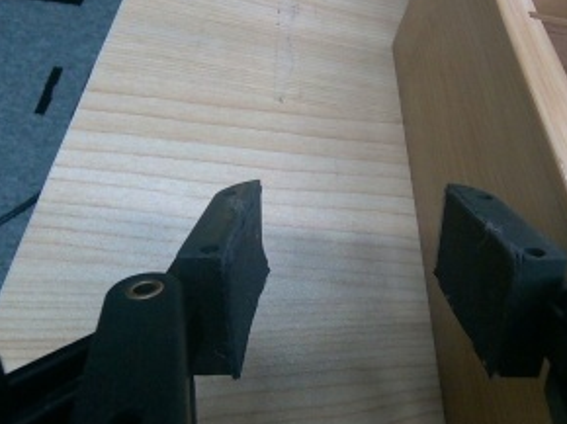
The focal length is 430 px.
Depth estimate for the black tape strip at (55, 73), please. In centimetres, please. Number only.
94.1
